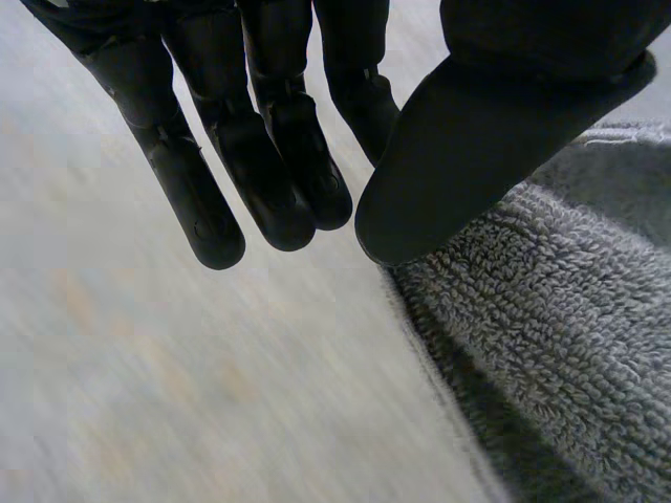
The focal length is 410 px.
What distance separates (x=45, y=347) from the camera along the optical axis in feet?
1.532

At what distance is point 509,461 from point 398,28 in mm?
679

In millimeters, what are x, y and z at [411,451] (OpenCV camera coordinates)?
(91, 238, 496)

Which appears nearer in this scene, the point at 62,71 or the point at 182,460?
the point at 182,460

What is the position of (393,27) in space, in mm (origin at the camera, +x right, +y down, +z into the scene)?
(97, -387, 695)

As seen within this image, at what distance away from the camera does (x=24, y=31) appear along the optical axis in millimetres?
587

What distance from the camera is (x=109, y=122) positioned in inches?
22.12

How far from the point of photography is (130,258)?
1.676ft

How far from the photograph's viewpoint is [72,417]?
450 millimetres

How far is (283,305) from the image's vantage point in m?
0.523

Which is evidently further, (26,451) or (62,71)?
(62,71)

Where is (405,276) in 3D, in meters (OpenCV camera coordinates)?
(0.093, 0.029, 0.561)

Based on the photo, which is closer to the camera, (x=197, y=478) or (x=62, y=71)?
(x=197, y=478)

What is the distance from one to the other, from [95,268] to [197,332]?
149 mm

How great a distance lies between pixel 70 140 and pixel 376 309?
46.7 cm

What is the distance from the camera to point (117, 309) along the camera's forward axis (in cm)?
49.0

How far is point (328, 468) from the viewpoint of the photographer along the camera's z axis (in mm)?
475

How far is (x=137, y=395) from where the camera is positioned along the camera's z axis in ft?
1.530

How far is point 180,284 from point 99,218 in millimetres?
138

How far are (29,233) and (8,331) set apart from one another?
0.396 feet

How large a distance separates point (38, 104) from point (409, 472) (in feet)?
2.239
